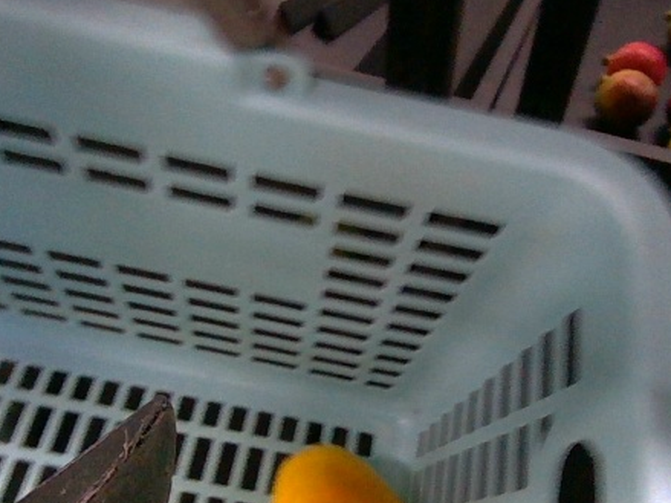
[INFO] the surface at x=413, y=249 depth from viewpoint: 0.22 m.
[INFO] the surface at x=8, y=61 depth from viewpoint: 0.19 m.
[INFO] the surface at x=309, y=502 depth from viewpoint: 0.26 m.
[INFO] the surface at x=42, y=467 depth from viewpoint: 0.31 m.
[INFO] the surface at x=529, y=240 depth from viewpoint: 0.20 m.
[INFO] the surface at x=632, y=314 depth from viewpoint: 0.16 m.
